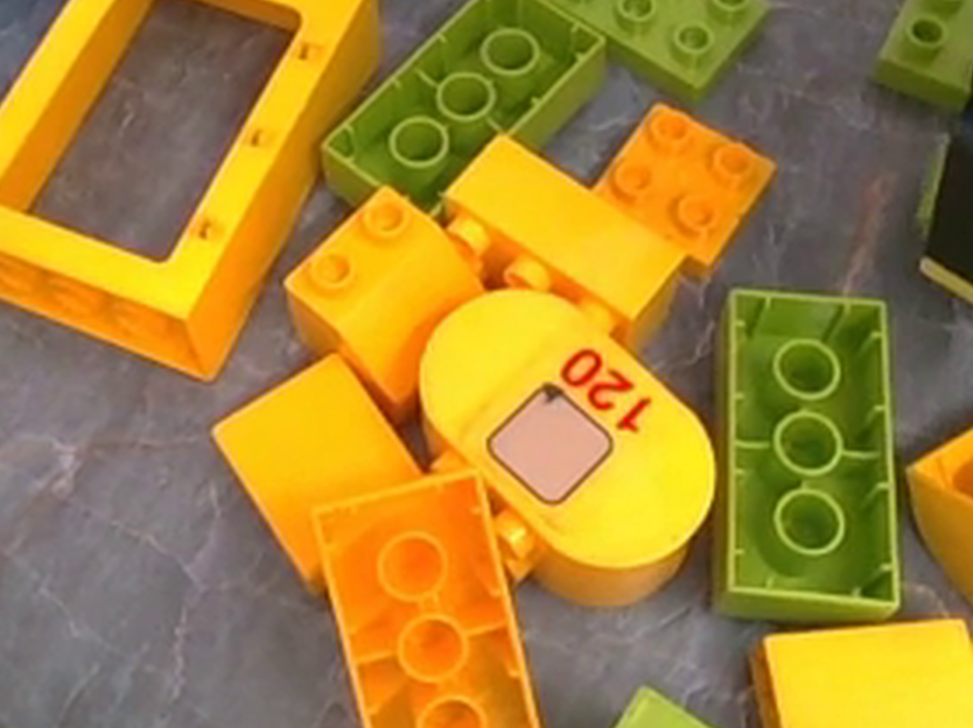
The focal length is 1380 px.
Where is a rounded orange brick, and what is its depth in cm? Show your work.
Pixel: (568, 446)
Edges: (438, 332), (678, 563)
Span in the image = sqrt((678 - 438)**2 + (563 - 332)**2) = 333 px
Actual span ~ 6.3 cm
Distance = focal length * actual span / span in the image = 1380 * 6.3 / 333 = 26.1 cm
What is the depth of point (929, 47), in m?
0.32
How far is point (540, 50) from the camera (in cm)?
33.3
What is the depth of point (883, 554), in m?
0.26
